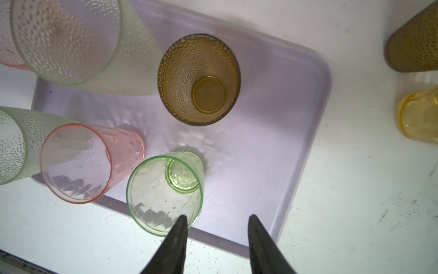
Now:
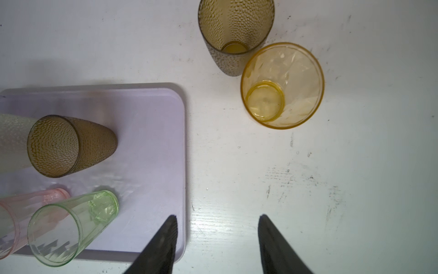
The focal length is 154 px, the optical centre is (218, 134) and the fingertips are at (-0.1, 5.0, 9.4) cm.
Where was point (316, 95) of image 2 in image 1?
out of view
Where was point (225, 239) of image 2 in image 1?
[314, 250]
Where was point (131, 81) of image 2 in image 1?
[265, 30]
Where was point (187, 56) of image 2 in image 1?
[347, 24]
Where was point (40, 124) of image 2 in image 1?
[183, 41]
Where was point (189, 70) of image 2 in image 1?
[343, 42]
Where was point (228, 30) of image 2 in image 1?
out of view
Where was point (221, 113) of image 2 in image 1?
[363, 110]
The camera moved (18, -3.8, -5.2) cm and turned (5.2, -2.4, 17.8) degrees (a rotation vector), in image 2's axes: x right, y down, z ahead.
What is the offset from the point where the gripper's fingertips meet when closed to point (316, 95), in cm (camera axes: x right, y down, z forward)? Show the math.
Same point in image 1: out of view, so can't triangulate
Estimated depth ≈ 16.0 cm
Right of the camera ≈ 10.2 cm
Down from the camera ≈ -3.8 cm
Offset = (right, down, depth) - fingertips = (10.2, -3.8, 16.0) - (-0.1, 5.0, 9.4) = (10.3, -8.8, 6.6) cm
Is that point where the fingertips would close? no
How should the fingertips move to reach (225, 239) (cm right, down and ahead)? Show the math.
Same point in image 1: (314, 250)
Lens distortion: small
Without the rotation = (314, 250) rotated by (-5.2, 2.4, -17.8) degrees = (367, 237)
Disparity in x = 367 - 225 = 142 px
Pixels from centre = 367 - 218 = 149 px
Depth = (focal length · move right - pixels from centre · move ahead) / disparity = (154 · 18 - 149 · (-5.2)) / 142 = (2772 - (-774.8)) / 142 = 3546.8 / 142 = 25.0 cm
Right of the camera ≈ 1.1 cm
Down from the camera ≈ 16.1 cm
Offset = (right, down, depth) - fingertips = (1.1, 16.1, 25.0) - (-0.1, 5.0, 9.4) = (1.2, 11.1, 15.6) cm
Is that point where the fingertips would close? no
